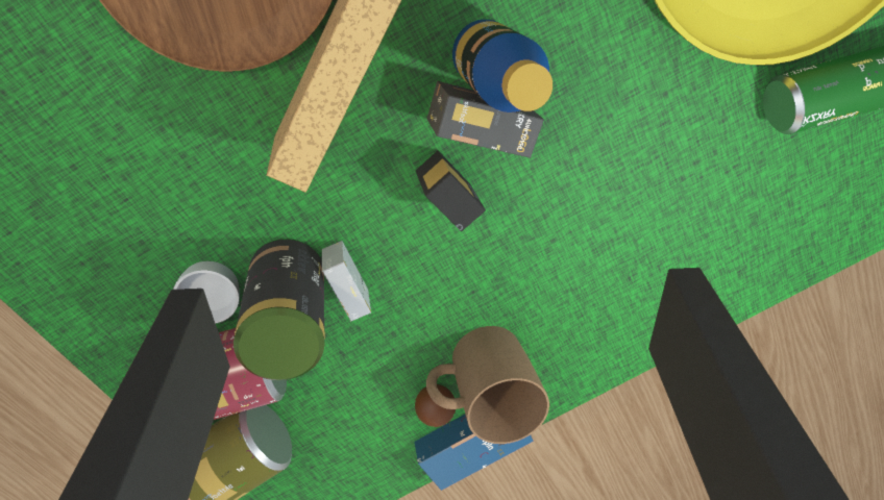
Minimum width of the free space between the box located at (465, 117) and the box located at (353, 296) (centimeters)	13
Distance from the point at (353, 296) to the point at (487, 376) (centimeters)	14
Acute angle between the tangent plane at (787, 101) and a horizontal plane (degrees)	90
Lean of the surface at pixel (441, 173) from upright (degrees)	1
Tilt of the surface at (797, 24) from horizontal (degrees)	17
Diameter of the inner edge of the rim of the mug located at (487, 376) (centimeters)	7
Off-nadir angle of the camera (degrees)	29
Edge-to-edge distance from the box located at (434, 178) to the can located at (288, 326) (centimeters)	12
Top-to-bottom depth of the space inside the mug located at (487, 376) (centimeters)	9
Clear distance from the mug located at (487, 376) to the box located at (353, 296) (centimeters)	10
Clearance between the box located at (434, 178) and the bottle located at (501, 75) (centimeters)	6
